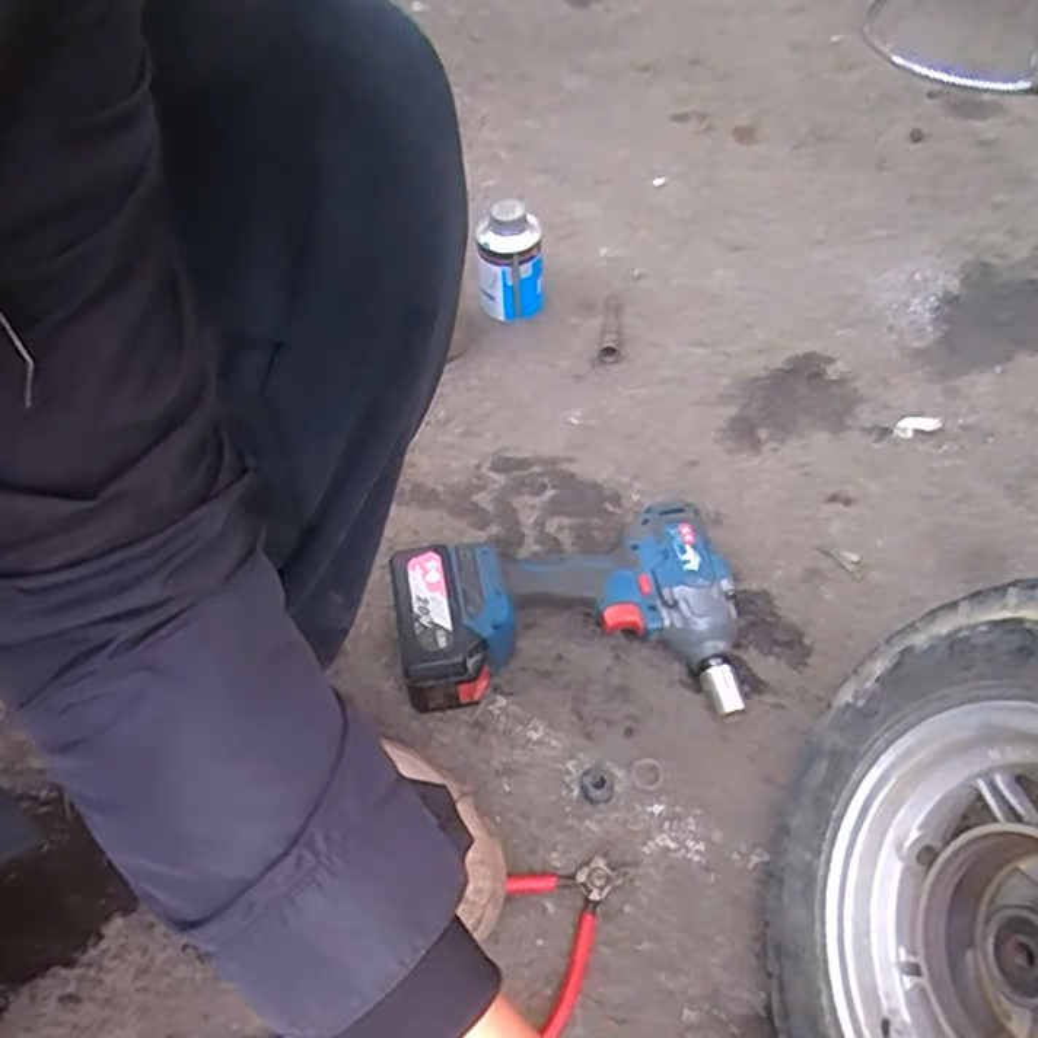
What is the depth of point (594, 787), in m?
0.591
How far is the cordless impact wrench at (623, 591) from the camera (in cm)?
64.7
